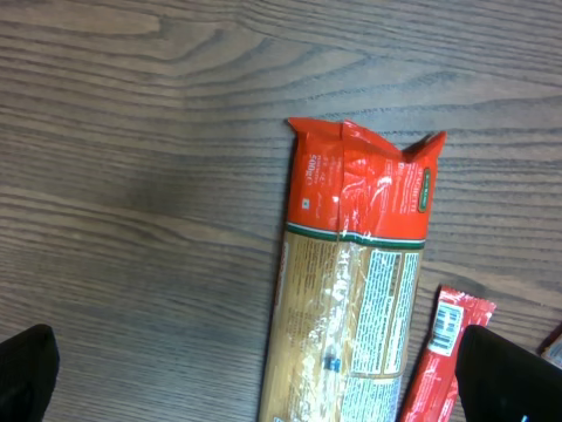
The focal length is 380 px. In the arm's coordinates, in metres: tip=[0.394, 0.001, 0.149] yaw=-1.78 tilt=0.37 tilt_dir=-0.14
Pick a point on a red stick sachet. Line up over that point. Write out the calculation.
Red stick sachet: at (465, 311)
Where the gripper would land: (257, 242)
Error right in the image ≈ 0.135 m
Error up in the image ≈ -0.042 m
Image right, in the arm's axes = (cos(yaw), sin(yaw)) = (cos(-1.78), sin(-1.78)) = (-0.208, -0.978)
Image up, in the arm's axes = (-sin(yaw), cos(yaw)) = (0.978, -0.208)
Move = error right × image right + error up × image up = 0.135 × (-0.208, -0.978) + (-0.042) × (0.978, -0.208) = (-0.069, -0.123) m
Target = tip + move = (0.394, 0.001) + (-0.069, -0.123) = (0.325, -0.122) m
Distance to move = √((-0.069)² + (-0.123)²) = 0.141 m
Lined up to begin with (within 0.02 m)? 0.141 ≥ 0.02, so no
